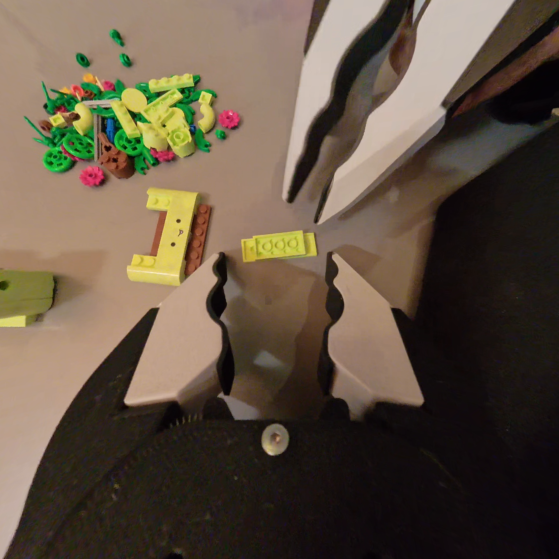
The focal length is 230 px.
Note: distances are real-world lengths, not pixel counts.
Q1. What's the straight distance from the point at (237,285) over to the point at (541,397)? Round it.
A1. approximately 14 centimetres

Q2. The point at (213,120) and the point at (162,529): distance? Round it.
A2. approximately 21 centimetres

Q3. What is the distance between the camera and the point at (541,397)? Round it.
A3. approximately 8 centimetres

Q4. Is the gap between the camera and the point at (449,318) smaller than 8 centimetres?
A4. no

